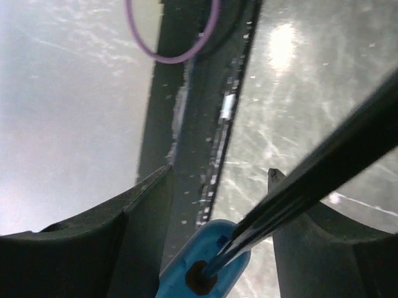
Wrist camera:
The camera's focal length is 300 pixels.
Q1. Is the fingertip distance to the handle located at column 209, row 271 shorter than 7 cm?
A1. Yes.

